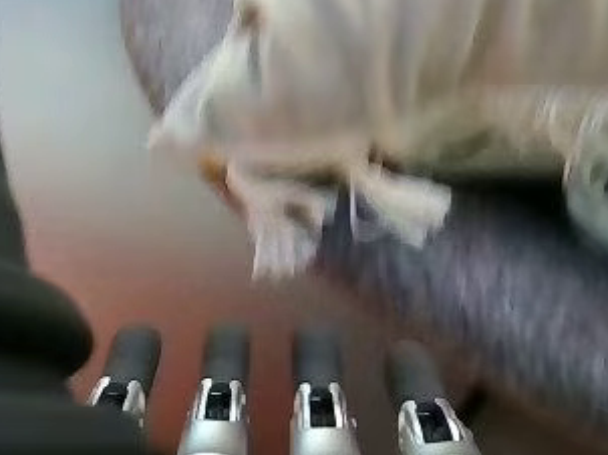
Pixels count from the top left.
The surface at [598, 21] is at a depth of 26.4 cm.
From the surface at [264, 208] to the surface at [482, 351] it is 12.0 cm.
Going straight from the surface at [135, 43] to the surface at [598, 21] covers 35.4 cm.
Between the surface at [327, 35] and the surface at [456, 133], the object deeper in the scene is the surface at [456, 133].
